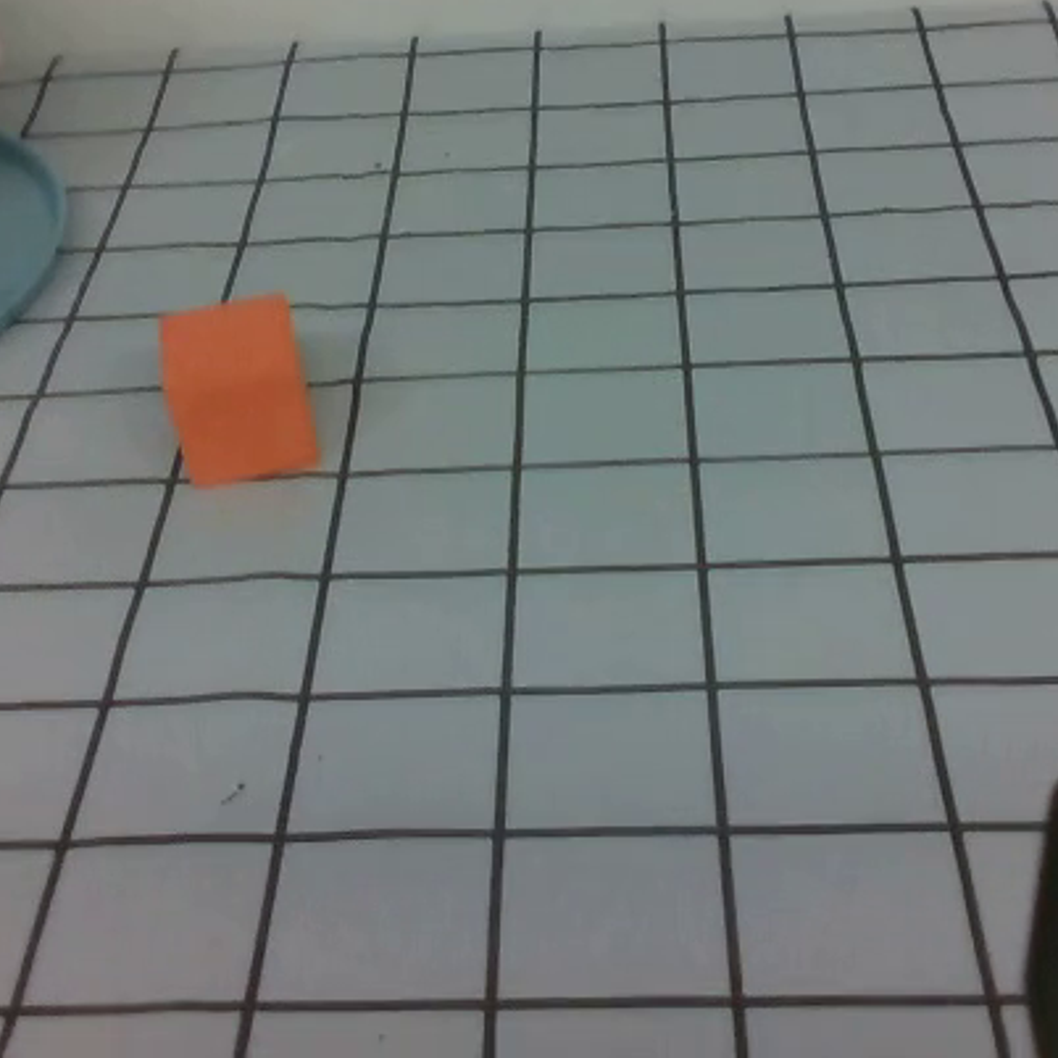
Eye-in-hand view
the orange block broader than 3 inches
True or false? False
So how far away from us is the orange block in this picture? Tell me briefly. About 16.7 inches.
